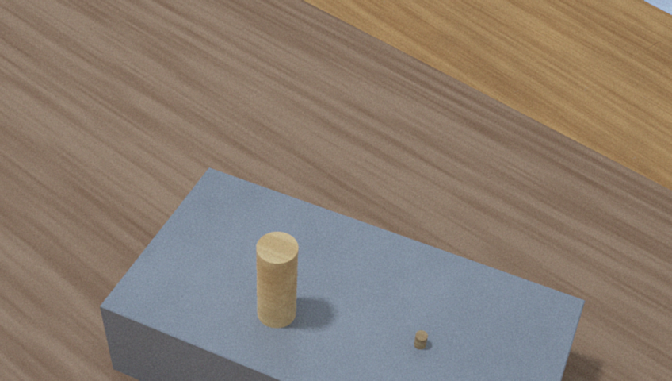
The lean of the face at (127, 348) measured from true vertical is 0°.
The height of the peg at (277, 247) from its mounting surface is 1.5 inches.
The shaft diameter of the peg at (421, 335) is 0.2 inches.
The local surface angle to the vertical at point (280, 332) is 89°.
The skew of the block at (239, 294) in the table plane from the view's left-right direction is 23°.
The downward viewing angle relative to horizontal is 45°.
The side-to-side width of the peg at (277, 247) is 0.6 inches.
